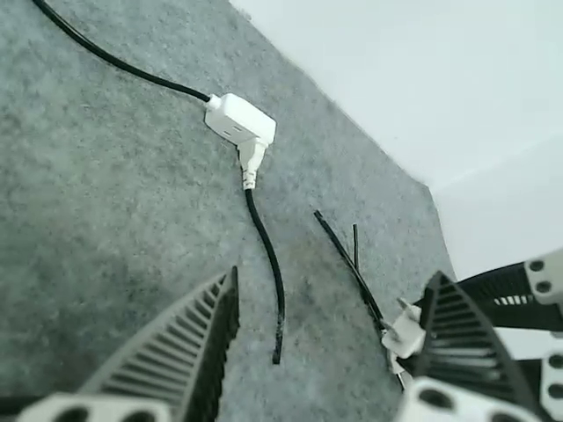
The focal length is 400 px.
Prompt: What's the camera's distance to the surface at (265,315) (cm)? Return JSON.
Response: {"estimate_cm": 26.2}

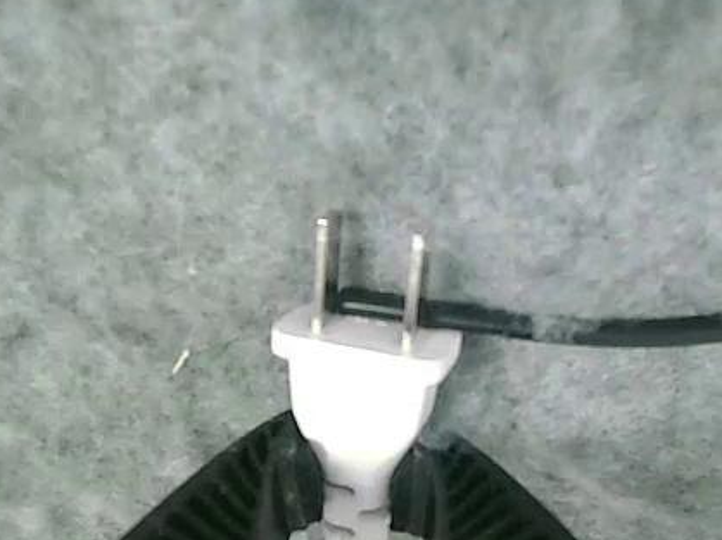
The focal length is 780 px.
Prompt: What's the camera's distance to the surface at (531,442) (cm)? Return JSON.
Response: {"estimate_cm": 11.9}

